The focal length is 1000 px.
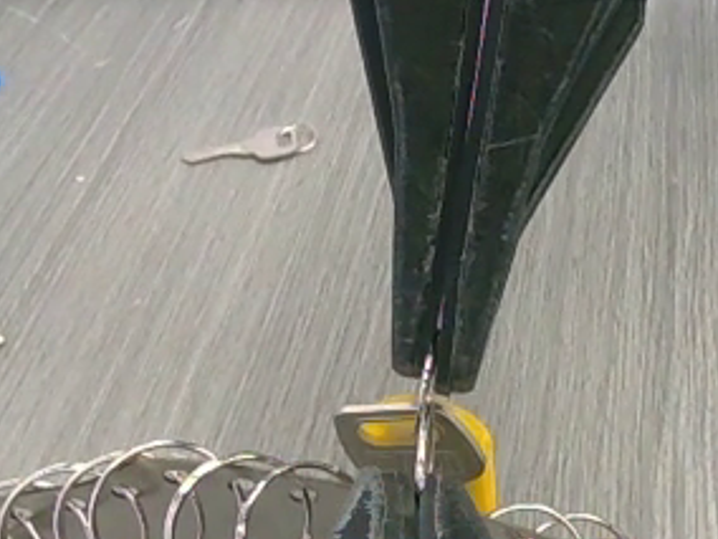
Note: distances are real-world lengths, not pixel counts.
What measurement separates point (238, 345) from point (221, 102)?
6.37 inches

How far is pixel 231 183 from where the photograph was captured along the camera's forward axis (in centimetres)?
44.2

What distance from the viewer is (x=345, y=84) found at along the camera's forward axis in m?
0.489

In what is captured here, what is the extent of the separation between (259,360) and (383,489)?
235 millimetres

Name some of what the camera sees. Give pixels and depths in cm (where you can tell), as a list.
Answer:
- keyring [135, 517]
- yellow-tagged key [390, 436]: 17.0 cm

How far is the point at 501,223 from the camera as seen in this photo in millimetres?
137

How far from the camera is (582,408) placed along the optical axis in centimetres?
32.7

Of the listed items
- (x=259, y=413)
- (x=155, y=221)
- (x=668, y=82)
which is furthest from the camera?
(x=668, y=82)

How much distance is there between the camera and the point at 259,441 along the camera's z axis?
33.5 centimetres

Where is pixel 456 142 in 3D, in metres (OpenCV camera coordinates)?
(0.013, -0.017, 0.136)

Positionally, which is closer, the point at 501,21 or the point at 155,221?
the point at 501,21

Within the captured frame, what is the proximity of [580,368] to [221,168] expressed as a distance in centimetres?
19.2

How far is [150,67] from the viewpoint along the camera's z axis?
0.521 metres

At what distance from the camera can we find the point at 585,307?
36.1cm

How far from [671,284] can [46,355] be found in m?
0.234

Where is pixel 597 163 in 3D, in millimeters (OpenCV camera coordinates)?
(102, -45, 422)

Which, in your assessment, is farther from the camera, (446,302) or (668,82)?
(668,82)

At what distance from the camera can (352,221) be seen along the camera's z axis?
0.414m
